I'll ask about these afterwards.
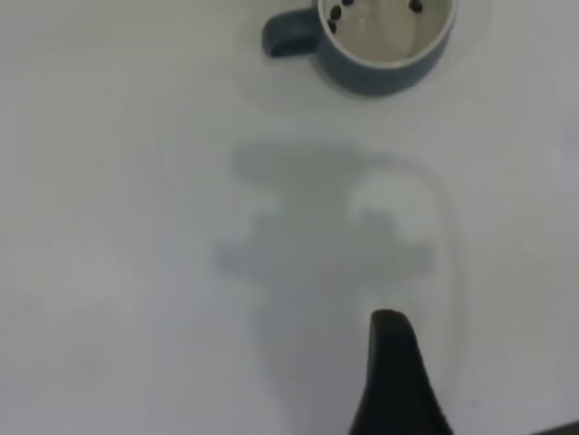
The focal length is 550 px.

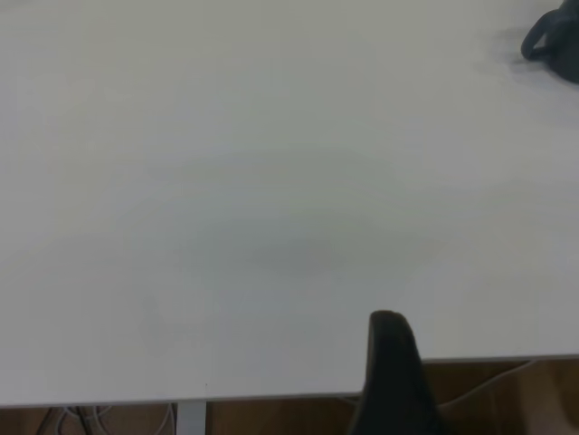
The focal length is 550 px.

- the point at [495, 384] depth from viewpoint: 1167 millimetres
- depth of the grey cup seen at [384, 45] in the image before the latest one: 405 millimetres
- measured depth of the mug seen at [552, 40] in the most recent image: 561 millimetres
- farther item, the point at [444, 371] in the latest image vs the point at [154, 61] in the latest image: The point at [444, 371] in the latest image
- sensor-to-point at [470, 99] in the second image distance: 576 millimetres
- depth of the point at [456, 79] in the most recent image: 587 millimetres
